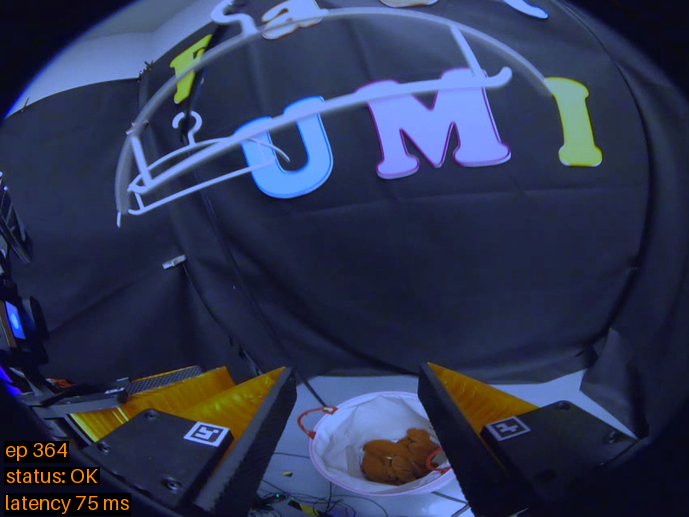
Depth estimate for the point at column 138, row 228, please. About 73.0cm
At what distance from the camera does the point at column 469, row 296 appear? About 70.3cm
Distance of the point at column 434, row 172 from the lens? About 57.2cm
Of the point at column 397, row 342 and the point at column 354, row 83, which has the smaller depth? The point at column 354, row 83
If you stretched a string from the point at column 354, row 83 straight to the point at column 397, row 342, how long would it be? About 94.5cm
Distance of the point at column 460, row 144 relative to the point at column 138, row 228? About 109.4cm
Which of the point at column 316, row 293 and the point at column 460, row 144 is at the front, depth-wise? The point at column 460, row 144
